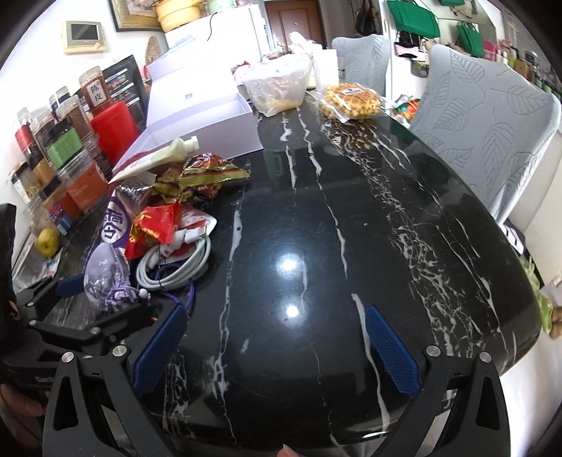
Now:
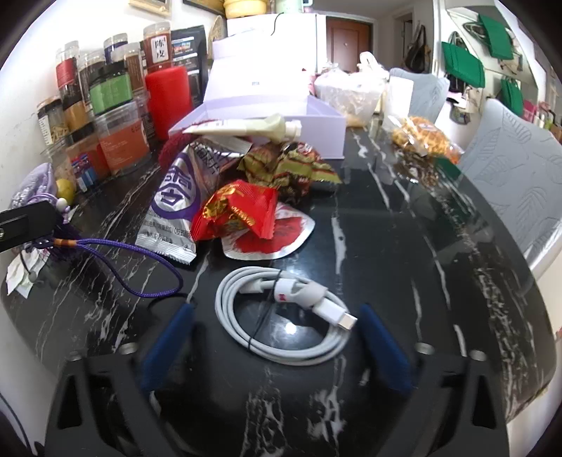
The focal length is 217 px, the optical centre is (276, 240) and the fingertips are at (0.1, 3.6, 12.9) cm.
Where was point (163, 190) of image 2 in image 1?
[104, 228]
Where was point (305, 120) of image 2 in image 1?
[217, 125]
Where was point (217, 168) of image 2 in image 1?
[138, 201]
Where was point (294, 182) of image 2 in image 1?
[196, 191]
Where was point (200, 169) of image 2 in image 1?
[128, 204]
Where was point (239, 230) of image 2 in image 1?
[156, 243]
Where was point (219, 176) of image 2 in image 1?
[141, 206]
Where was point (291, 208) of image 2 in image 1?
[200, 213]
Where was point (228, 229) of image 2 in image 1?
[149, 244]
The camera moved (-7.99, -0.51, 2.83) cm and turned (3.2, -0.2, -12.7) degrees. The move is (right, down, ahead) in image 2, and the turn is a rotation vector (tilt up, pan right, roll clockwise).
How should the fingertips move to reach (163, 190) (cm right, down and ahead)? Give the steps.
Same point in image 1: (104, 228)
Lens distortion: too large to triangulate
Depth ≈ 14.7 cm
Right of the camera ≈ -8.7 cm
Down from the camera ≈ -3.8 cm
From the fingertips = (right, down, depth) - fingertips = (-8.7, -3.8, 14.7) - (0.1, 3.6, 12.9) = (-8.8, -7.4, 1.8) cm
If I closed now, would that point be between the fingertips? no
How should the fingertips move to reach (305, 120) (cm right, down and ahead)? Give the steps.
Same point in image 1: (217, 125)
Lens distortion: too large to triangulate
Depth ≈ 22.4 cm
Right of the camera ≈ 3.4 cm
Down from the camera ≈ -14.0 cm
From the fingertips = (right, down, depth) - fingertips = (3.4, -14.0, 22.4) - (0.1, 3.6, 12.9) = (3.3, -17.6, 9.5) cm
If I closed now, would that point be between the fingertips? no
